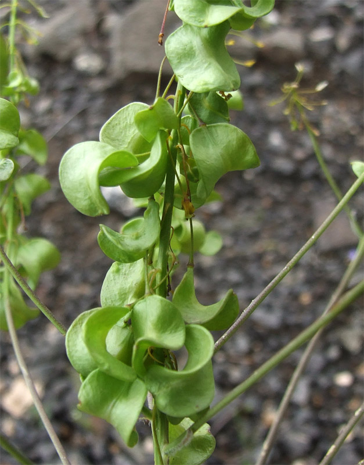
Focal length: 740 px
Q1. The main stem near (164, 268) is how far from the leaf near (187, 379)? Roughly is fine.
A1. Approximately 29 mm

Q2. More than 30 mm wide: is that true of the leaf near (187, 379)?
A2. No

Q3. From the image, estimate how long the leaf near (187, 379) really is. Roughly is fine.
A3. Approximately 20 mm

